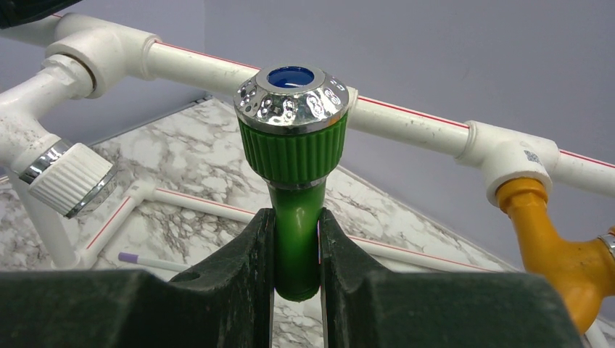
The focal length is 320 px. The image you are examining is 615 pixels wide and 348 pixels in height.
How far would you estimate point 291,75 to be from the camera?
0.10 m

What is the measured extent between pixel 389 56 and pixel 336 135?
576mm

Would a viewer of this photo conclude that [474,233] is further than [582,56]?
Yes

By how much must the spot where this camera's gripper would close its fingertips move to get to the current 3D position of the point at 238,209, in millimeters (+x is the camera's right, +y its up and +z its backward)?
(-129, -46, -445)

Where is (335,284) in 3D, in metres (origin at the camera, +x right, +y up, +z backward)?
(0.006, -0.025, -0.071)

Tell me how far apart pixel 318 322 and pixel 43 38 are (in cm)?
47.1

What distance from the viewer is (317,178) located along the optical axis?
0.361ft

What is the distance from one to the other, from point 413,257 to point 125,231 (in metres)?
0.53

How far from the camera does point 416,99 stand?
2.049 feet

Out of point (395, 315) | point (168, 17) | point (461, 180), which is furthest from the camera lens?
point (168, 17)

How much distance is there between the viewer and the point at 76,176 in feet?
0.54

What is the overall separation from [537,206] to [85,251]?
55.6 cm

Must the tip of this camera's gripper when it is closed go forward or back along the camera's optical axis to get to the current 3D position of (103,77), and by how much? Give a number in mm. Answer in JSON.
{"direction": "forward", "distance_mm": 51}

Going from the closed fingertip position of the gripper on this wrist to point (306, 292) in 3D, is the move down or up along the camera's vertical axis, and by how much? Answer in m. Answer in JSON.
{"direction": "down", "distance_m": 0.029}

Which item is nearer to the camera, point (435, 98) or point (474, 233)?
point (435, 98)

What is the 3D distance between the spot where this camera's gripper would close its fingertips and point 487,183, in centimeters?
14.1

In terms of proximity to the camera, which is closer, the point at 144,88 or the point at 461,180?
the point at 461,180

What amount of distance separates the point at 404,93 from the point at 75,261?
0.62 meters

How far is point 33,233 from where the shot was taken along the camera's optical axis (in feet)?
1.66

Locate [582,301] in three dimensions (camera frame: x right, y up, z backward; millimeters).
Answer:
(128, -59, -146)

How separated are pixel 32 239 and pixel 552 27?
0.87 meters

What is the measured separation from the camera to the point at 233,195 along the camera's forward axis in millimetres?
659

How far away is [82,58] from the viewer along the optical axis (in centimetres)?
19.1

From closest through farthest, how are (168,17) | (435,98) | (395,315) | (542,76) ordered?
(395,315), (542,76), (435,98), (168,17)

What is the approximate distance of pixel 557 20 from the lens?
45.3 cm

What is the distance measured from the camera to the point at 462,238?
706 millimetres

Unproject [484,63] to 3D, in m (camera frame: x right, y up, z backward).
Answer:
(0.298, 0.191, -0.530)
